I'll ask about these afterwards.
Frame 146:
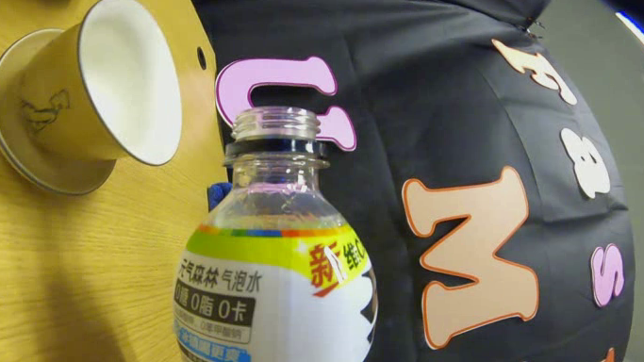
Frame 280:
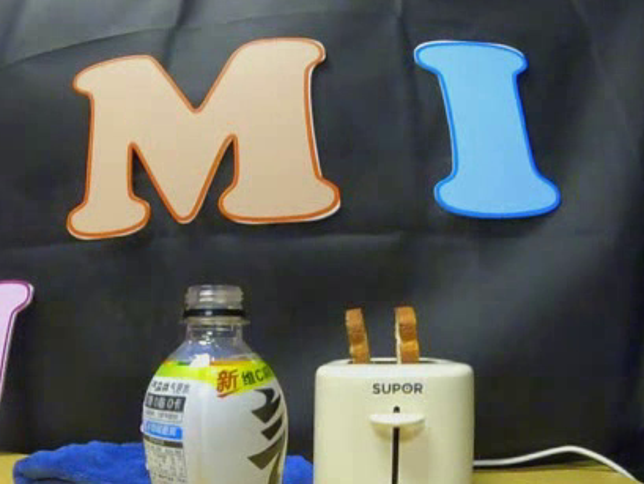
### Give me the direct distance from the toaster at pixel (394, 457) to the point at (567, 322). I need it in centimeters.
37.0 cm

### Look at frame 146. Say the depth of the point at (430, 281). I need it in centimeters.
57.7 cm

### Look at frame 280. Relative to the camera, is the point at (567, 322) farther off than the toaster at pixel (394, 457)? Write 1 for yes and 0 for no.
1

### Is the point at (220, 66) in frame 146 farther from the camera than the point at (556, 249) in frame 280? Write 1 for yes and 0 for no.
1

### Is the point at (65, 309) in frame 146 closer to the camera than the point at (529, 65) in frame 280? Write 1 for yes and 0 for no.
1

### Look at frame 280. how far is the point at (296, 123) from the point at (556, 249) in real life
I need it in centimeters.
39.5 cm

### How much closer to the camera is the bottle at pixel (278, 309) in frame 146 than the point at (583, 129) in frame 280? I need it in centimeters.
58.0 cm

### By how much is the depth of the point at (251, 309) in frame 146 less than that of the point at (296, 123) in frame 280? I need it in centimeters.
64.1 cm

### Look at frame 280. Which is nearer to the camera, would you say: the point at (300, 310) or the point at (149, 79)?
the point at (300, 310)

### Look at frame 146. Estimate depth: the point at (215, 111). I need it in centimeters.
64.3 cm

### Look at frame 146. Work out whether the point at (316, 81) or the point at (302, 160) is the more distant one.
the point at (316, 81)

